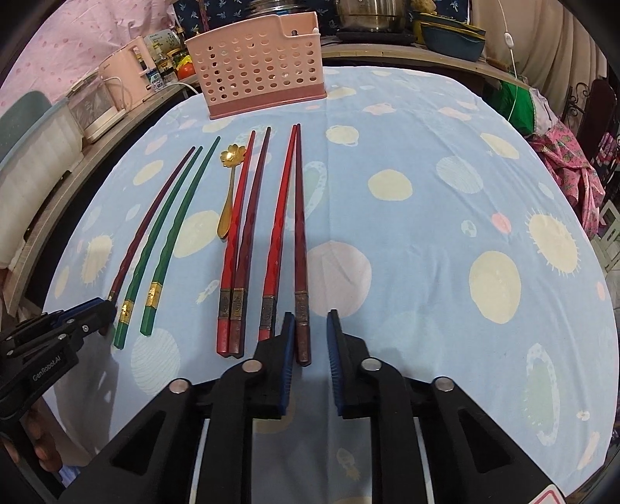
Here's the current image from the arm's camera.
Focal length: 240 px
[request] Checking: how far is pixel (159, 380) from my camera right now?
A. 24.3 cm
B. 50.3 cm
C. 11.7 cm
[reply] C
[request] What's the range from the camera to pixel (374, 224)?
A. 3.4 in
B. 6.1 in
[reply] B
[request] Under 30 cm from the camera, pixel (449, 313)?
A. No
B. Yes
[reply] B
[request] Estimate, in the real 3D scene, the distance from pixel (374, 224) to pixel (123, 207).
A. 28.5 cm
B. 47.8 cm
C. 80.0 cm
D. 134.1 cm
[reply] A
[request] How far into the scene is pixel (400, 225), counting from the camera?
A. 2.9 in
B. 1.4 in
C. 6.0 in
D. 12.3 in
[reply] C
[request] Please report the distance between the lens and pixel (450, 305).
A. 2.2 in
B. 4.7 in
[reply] B
